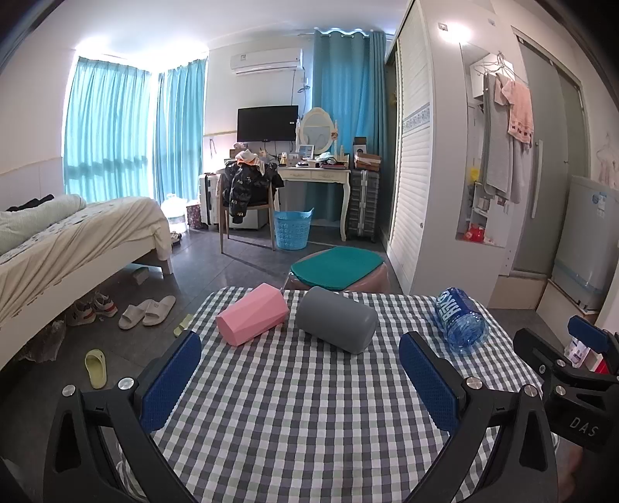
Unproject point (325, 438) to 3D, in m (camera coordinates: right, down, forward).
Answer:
(0.025, 0.181, 0.200)

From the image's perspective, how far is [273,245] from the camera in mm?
2070

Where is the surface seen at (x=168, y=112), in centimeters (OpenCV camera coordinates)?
(-199.5, -227.7, 261.9)

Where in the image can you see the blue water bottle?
(460,321)

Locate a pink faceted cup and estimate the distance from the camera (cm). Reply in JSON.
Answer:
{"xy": [252, 313], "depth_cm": 32.7}

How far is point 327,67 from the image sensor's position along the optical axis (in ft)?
6.755

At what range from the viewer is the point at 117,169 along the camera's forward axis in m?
2.258

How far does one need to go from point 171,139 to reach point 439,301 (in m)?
3.755

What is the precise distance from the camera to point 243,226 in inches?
103.80

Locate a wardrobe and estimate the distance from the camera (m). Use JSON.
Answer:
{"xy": [416, 155], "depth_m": 1.271}

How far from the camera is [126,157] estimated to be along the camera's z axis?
2.347 metres

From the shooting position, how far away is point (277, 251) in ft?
6.858

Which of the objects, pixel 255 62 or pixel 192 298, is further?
pixel 255 62

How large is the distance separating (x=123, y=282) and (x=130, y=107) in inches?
101.60

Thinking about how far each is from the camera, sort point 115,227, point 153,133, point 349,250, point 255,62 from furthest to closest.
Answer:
point 153,133, point 255,62, point 115,227, point 349,250

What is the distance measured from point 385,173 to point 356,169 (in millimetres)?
316

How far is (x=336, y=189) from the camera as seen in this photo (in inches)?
96.82

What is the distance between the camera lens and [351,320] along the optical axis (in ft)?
0.996

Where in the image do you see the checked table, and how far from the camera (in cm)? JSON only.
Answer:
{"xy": [302, 406], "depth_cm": 23.9}

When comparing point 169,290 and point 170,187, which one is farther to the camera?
point 170,187

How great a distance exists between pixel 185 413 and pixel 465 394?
0.900 ft

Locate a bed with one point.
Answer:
(70, 248)

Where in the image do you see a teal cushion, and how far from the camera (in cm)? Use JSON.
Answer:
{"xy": [336, 267], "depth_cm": 69.4}
